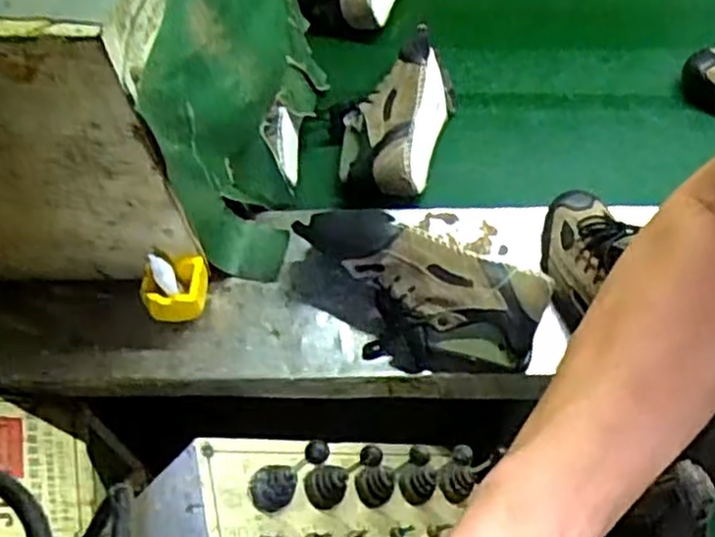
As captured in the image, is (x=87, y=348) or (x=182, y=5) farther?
(x=87, y=348)

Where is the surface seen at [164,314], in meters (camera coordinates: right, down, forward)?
(-0.207, 0.052, 0.841)

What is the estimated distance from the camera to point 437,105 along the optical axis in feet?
3.567

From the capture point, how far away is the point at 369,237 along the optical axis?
0.796 m

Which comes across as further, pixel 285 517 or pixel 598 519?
pixel 285 517

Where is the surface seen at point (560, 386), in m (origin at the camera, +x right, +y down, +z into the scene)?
(0.103, 0.060, 0.362)

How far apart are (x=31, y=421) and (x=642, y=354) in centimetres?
71.5

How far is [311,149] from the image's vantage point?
103.8 centimetres

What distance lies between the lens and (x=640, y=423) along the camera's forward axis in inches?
13.69

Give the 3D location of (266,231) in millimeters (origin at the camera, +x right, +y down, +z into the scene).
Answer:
(-104, -43, 907)

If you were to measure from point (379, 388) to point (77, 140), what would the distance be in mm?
387

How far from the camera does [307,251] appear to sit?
906 mm

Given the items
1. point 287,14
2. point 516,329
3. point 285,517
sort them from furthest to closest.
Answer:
1. point 287,14
2. point 516,329
3. point 285,517

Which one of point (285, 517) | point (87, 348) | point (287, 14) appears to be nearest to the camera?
point (285, 517)

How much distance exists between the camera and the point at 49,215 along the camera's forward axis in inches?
31.33

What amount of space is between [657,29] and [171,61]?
86.8cm

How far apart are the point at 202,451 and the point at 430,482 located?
0.242m

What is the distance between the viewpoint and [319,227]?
2.682ft

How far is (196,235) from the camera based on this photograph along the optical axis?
83.5cm

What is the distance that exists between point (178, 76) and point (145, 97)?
0.088 metres

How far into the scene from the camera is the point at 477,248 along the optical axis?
89.6 cm

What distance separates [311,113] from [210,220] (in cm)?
23.3

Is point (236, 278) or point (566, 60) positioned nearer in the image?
point (236, 278)
